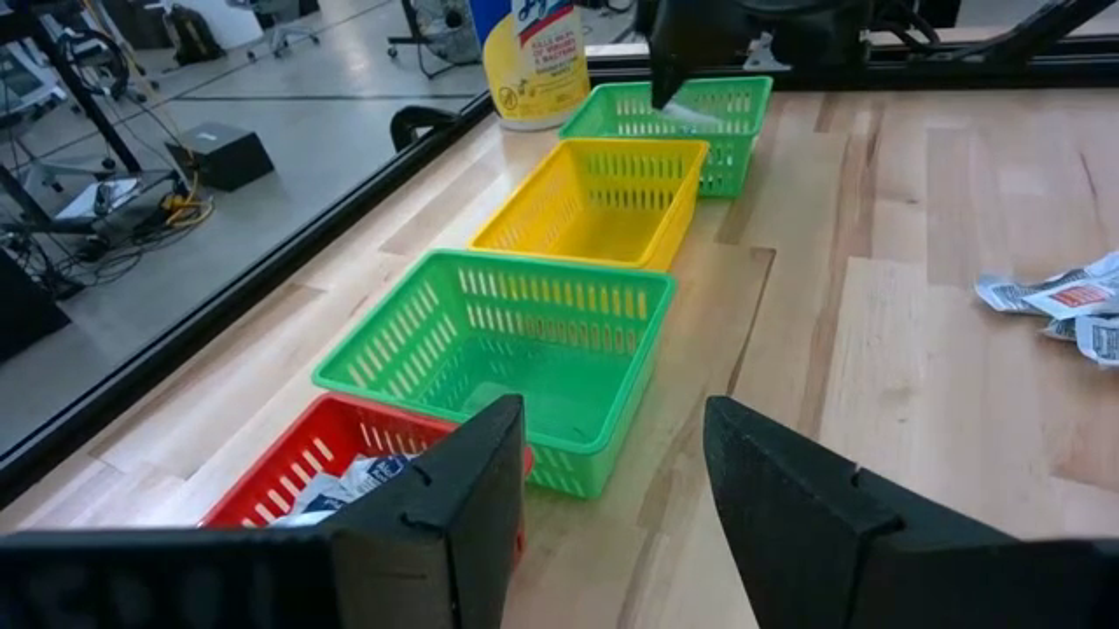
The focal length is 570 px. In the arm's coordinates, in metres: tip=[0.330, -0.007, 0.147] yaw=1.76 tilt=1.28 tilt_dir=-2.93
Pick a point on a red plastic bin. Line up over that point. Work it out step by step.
Red plastic bin: pixel (347, 427)
Going straight down, the gripper lands: below the picture
Error right in the picture ~ -0.122 m
Error up in the picture ~ 0.104 m
Picture right, in the arm's axes = (cos(yaw), sin(yaw)) = (cos(1.76), sin(1.76)) = (-0.188, 0.982)
Picture up, in the arm's axes = (-sin(yaw), cos(yaw)) = (-0.982, -0.188)
Move = error right * picture right + error up * picture up = -0.122 * (-0.188, 0.982) + 0.104 * (-0.982, -0.188) = (-0.079, -0.139) m
Target = tip + move = (0.330, -0.007) + (-0.079, -0.139) = (0.251, -0.146) m
Length of the move = sqrt((-0.079)**2 + (-0.139)**2) = 0.160 m
Lined up already (within 0.02 m)? 0.160 >= 0.02, so no
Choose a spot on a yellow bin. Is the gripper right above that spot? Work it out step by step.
Yellow bin: pixel (600, 208)
Going straight down, the gripper lands: below the picture
Error right in the picture ~ 0.007 m
Error up in the picture ~ 0.332 m
Picture right, in the arm's axes = (cos(yaw), sin(yaw)) = (cos(1.76), sin(1.76)) = (-0.188, 0.982)
Picture up, in the arm's axes = (-sin(yaw), cos(yaw)) = (-0.982, -0.188)
Move = error right * picture right + error up * picture up = 0.007 * (-0.188, 0.982) + 0.332 * (-0.982, -0.188) = (-0.327, -0.056) m
Target = tip + move = (0.330, -0.007) + (-0.327, -0.056) = (0.003, -0.063) m
Length of the move = sqrt((-0.327)**2 + (-0.056)**2) = 0.332 m
Lined up (within 0.02 m)? 0.332 >= 0.02, so no
